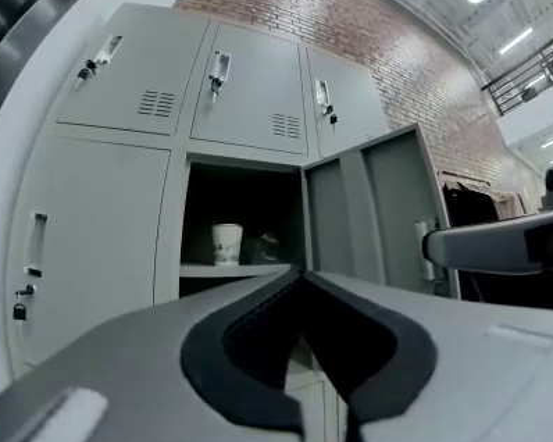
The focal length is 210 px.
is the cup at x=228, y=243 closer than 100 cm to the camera yes
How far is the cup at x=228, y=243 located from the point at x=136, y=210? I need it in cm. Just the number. 20
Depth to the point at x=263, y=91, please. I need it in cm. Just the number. 44
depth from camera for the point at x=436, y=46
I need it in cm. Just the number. 220
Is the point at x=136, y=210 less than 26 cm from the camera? no
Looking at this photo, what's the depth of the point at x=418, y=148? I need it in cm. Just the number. 27
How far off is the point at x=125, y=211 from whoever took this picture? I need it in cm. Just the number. 32
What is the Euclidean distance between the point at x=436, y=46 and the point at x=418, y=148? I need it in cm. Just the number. 427
